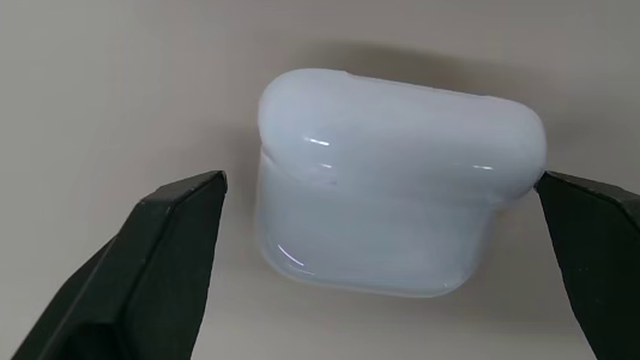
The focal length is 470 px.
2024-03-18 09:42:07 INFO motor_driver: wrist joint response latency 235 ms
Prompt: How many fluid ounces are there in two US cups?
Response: Two US cups contain 16 US fluid ounces.

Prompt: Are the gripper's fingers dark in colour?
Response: Yes, they are dark.

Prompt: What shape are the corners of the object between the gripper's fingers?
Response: Smoothly rounded

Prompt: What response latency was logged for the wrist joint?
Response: The logged wrist joint response latency was 235 ms.

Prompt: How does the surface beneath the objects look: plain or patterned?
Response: The surface looks plain, with no pattern on it.

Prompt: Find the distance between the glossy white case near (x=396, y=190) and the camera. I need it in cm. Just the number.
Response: 8.8

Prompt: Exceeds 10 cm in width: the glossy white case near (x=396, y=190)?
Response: No.

